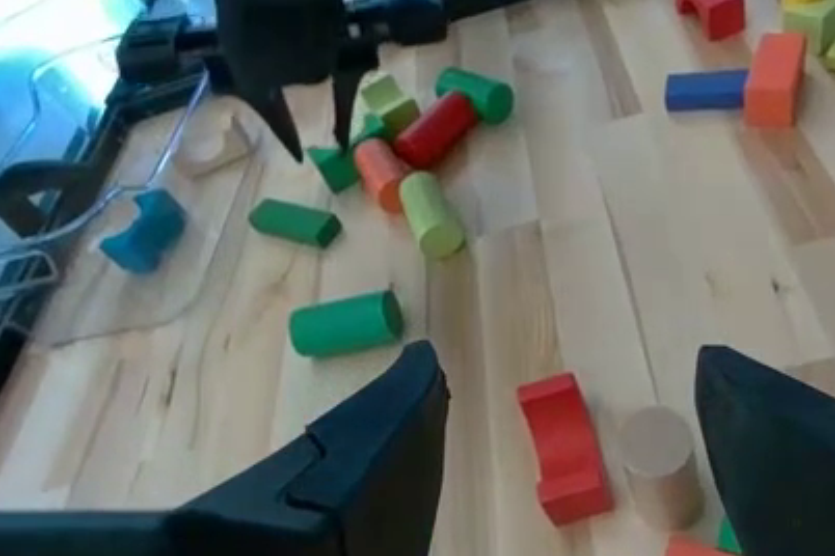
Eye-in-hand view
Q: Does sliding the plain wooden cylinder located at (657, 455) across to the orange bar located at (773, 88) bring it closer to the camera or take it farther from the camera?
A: Farther.
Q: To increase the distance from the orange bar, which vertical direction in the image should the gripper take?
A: Down.
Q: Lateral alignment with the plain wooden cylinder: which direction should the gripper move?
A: Right.
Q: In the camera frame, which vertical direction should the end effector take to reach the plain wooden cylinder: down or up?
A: Down.
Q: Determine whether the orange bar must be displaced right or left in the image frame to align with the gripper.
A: Left.
